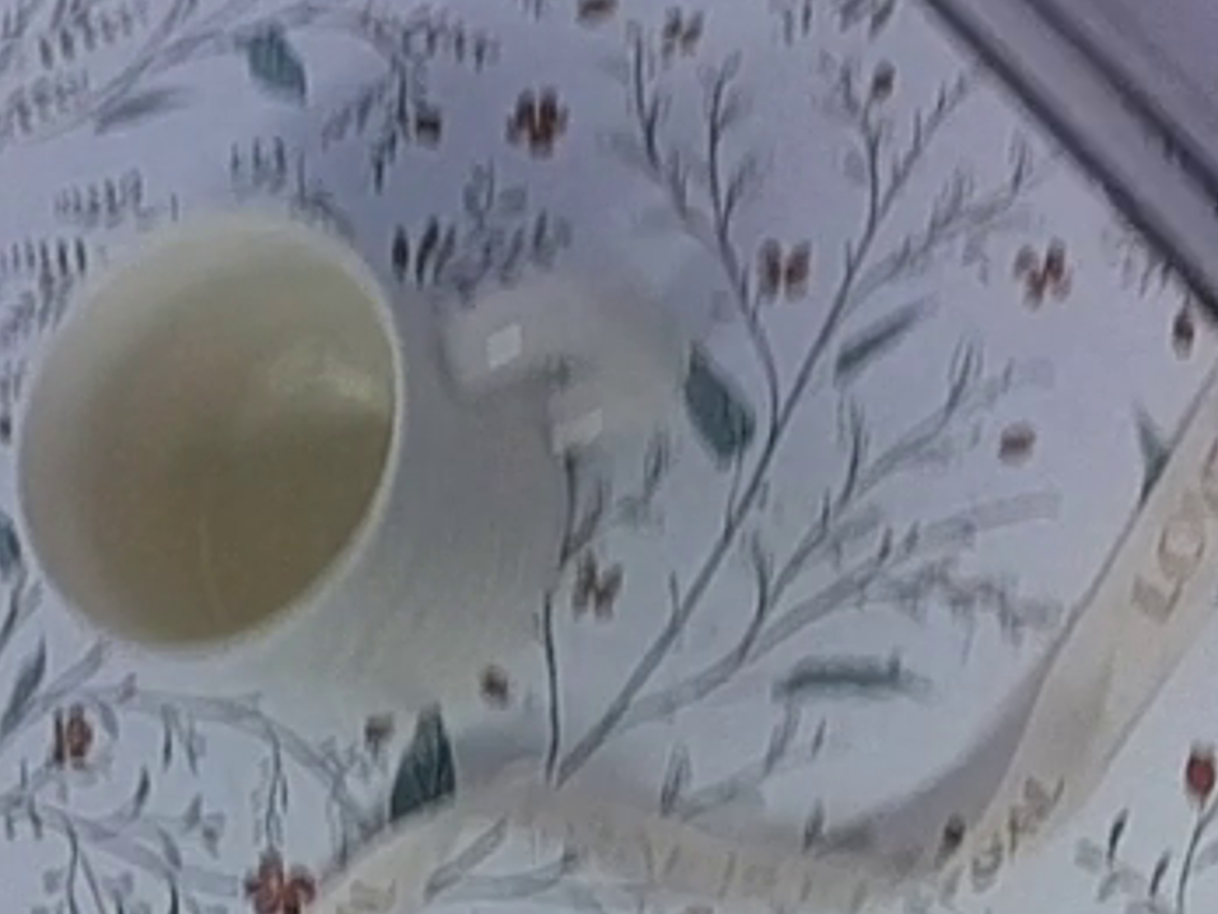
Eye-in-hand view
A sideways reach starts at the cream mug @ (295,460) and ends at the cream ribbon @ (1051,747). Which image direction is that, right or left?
Right
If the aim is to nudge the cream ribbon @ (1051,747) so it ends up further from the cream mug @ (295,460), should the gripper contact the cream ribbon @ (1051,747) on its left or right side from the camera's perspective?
Left
